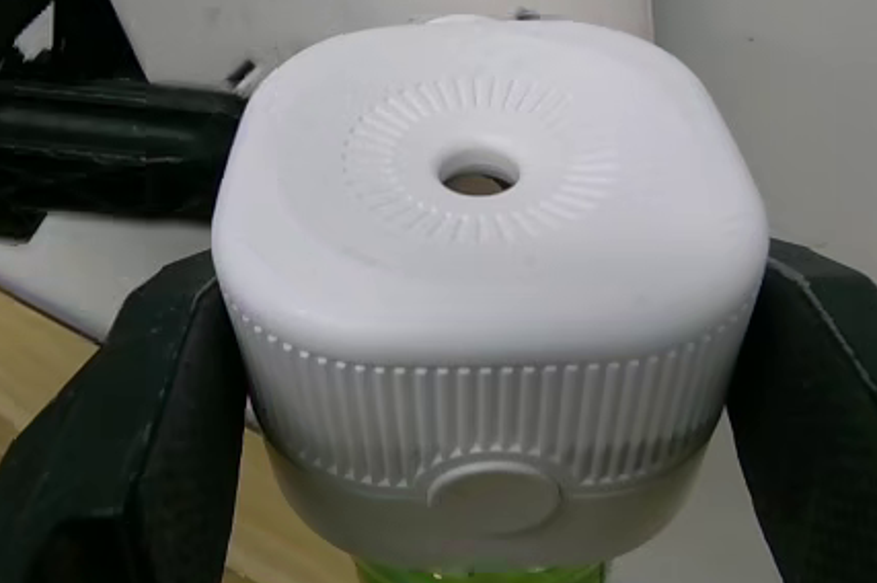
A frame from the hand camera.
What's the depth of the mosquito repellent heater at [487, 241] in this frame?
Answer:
About 7.6 cm.
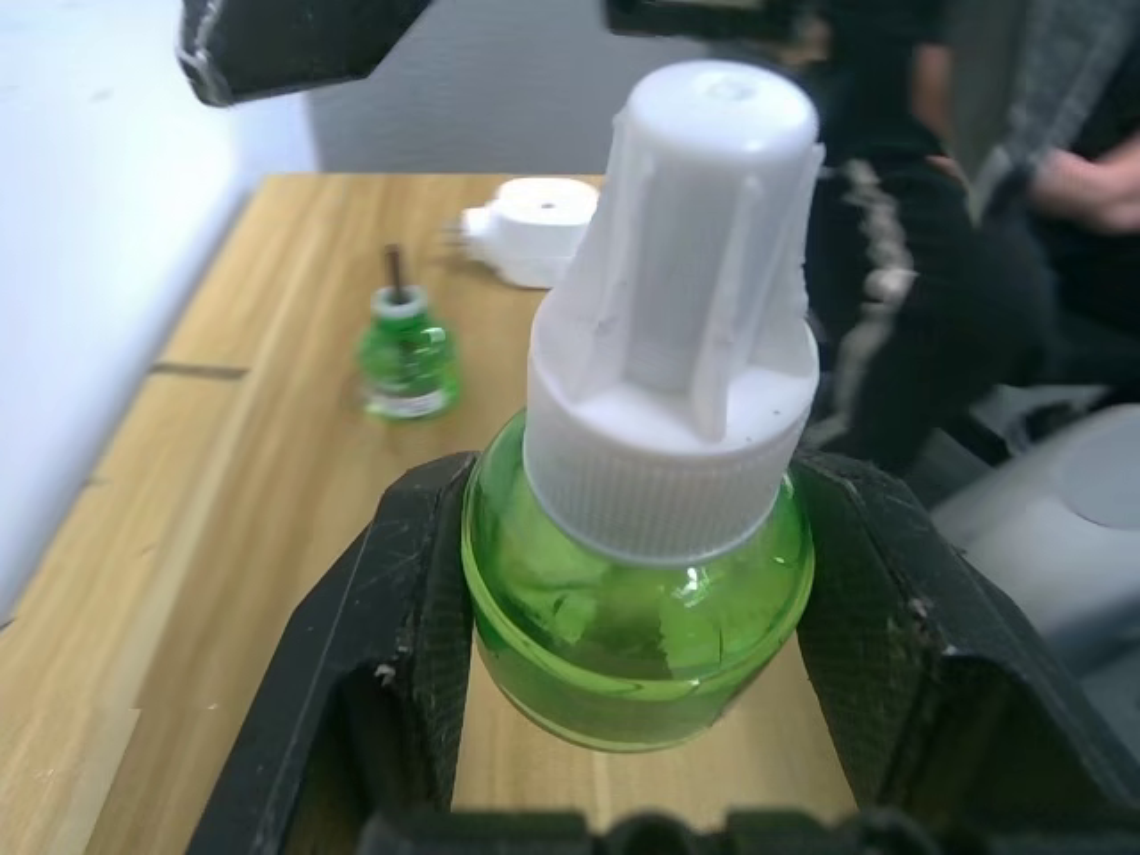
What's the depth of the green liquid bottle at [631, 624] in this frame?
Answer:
About 6.9 cm.
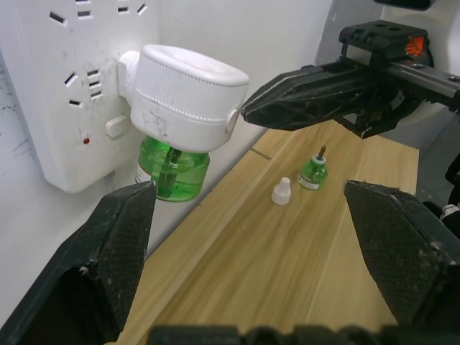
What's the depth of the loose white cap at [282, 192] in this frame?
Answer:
About 42.2 cm.
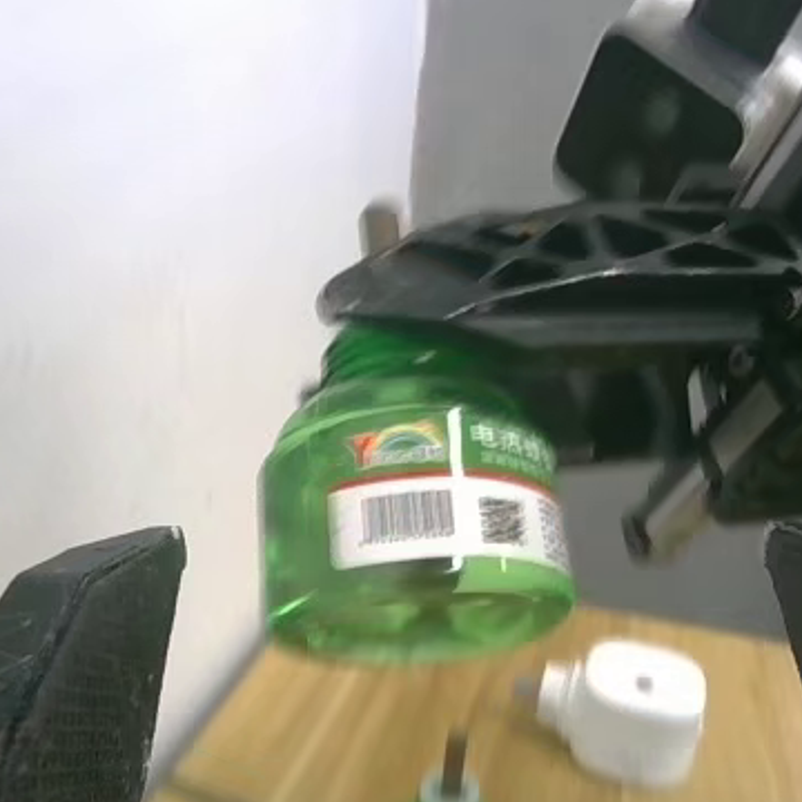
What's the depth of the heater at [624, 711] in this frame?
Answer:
About 38.2 cm.
